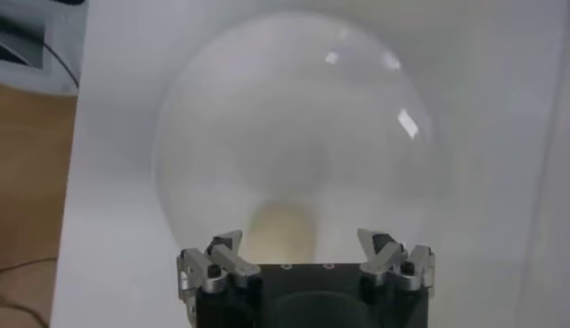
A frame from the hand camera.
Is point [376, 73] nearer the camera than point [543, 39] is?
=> Yes.
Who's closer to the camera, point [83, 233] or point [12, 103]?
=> Closer: point [83, 233]
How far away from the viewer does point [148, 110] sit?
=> 12.0 in from the camera.
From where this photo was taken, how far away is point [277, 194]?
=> Approximately 13.1 in.
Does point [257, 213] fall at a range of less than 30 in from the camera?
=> Yes.
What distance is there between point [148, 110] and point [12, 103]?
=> They're about 39.4 in apart.
